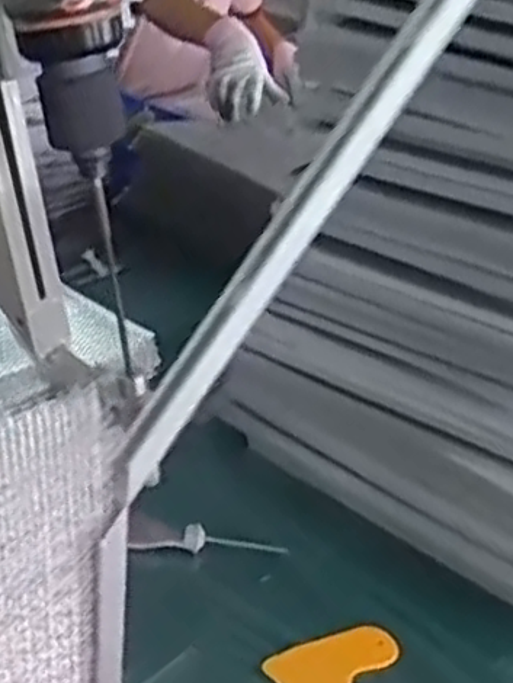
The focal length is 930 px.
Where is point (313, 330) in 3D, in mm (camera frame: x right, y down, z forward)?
(45, -8, 763)

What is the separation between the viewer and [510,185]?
25.66 inches

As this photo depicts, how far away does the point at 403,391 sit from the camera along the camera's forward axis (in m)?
0.736

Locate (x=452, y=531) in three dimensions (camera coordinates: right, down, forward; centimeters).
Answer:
(15.8, 15.4, 76.2)

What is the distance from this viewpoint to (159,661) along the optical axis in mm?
1021

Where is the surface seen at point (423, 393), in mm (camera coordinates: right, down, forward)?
(127, 40, 728)

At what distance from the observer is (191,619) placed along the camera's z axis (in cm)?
99.9

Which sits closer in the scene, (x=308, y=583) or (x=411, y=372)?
(x=411, y=372)

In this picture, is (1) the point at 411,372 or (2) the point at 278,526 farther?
(2) the point at 278,526

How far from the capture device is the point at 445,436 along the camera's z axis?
2.361 ft

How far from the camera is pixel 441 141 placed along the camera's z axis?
0.668 metres

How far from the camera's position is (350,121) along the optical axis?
1.063 feet

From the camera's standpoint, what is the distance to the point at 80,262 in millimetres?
1350

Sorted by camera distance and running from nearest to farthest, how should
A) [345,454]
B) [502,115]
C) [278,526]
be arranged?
[502,115] → [345,454] → [278,526]

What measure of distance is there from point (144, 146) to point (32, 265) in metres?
0.877

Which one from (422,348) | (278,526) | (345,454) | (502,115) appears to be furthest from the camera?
(278,526)

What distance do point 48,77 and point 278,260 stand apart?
9.5 centimetres

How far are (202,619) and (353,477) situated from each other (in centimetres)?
29.6

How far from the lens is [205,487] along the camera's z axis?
36.64 inches

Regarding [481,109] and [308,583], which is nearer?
[481,109]

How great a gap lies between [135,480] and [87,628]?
0.063 meters

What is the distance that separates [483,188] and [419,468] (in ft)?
0.739

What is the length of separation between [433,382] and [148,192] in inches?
24.01
